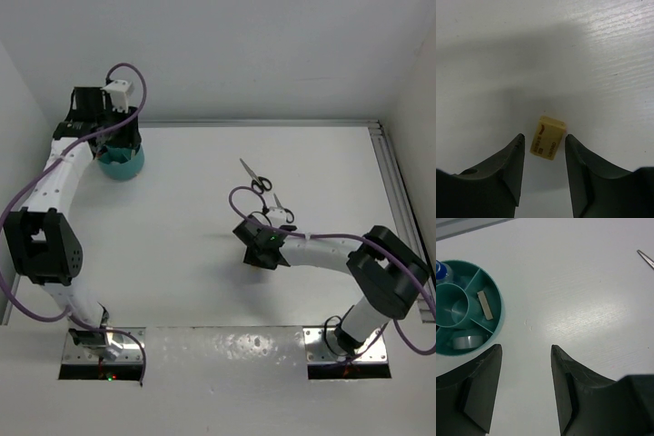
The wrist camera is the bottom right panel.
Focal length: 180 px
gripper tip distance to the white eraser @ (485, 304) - 8 in
